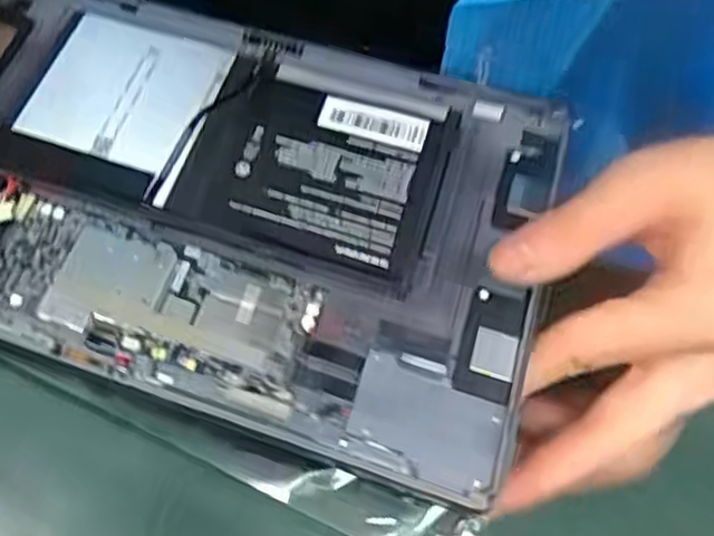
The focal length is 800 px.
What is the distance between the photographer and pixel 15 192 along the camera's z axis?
0.296m

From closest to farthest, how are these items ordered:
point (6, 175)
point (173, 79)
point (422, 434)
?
point (422, 434) → point (6, 175) → point (173, 79)

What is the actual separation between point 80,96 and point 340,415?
0.172 m

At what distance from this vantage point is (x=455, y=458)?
26.9cm

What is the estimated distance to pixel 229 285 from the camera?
29.2 centimetres

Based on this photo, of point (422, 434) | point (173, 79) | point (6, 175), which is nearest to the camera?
point (422, 434)

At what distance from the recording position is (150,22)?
0.346 metres

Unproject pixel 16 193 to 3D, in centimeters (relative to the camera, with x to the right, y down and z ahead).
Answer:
(-13.3, -2.9, 29.6)

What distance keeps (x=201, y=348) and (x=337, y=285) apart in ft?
0.179

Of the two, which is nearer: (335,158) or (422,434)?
(422,434)

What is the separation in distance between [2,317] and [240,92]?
0.133 meters

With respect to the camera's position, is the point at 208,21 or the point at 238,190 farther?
the point at 208,21

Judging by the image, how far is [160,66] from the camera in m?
0.337

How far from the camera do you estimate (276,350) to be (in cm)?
28.1

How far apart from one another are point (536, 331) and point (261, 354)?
0.312 ft

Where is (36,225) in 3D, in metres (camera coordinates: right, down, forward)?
(-0.123, -0.016, 0.294)

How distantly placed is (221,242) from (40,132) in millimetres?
92

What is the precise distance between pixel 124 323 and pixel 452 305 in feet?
0.385

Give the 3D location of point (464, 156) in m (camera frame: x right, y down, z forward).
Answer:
(0.042, -0.045, 0.330)

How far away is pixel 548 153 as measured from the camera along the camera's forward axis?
0.330 metres

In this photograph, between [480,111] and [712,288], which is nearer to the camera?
[712,288]

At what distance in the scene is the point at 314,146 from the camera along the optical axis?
0.323 metres

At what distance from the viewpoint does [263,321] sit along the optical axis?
286mm
